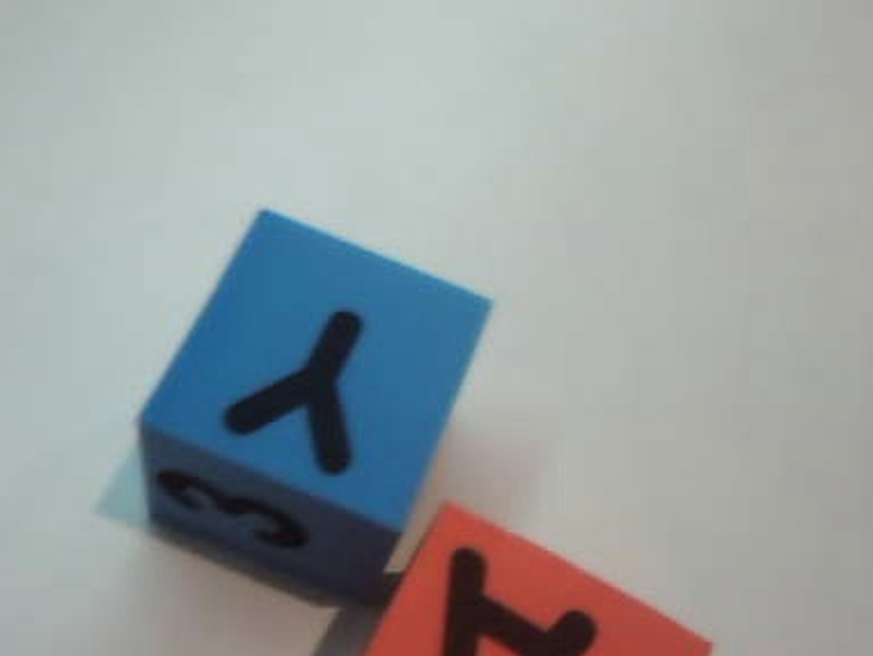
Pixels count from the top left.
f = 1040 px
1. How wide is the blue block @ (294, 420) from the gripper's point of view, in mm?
roughly 48 mm
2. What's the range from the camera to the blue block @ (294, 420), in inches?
Roughly 7.2 in from the viewpoint.
